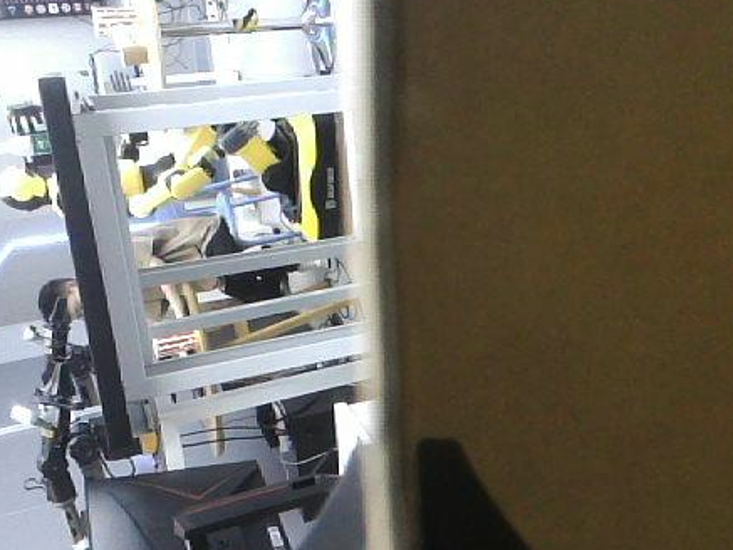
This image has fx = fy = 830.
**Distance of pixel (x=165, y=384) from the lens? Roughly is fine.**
168 cm

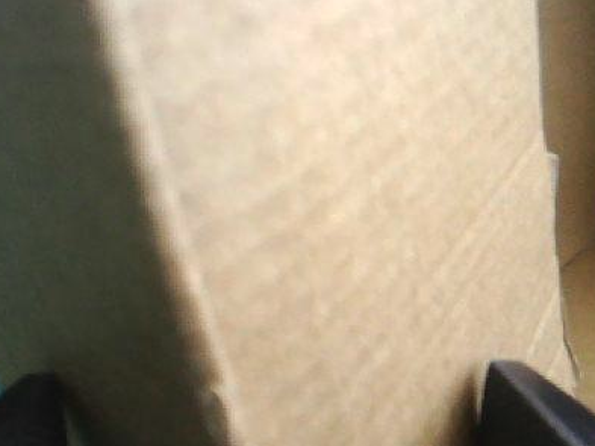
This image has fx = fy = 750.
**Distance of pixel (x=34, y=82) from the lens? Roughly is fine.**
8 cm

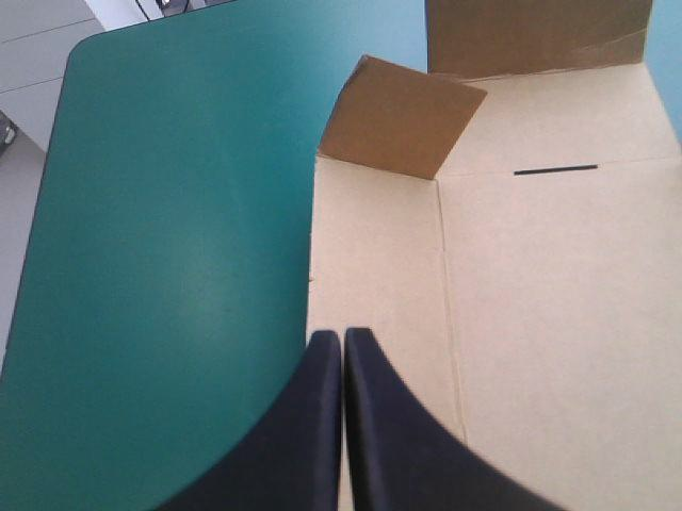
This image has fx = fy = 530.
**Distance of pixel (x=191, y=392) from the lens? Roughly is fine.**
37 cm

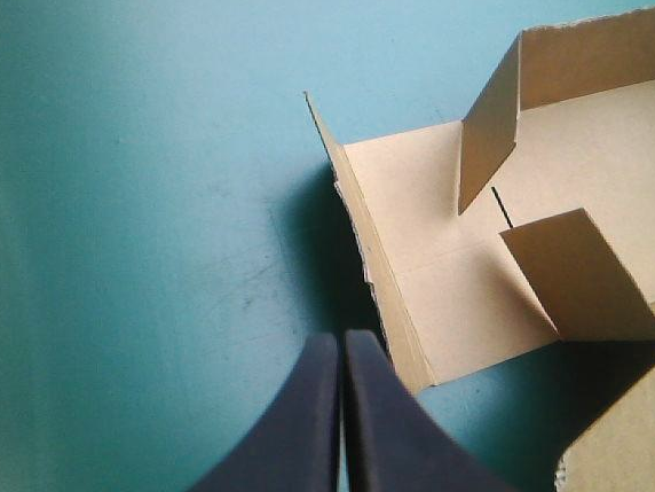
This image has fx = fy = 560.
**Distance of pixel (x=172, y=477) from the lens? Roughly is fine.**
33 cm

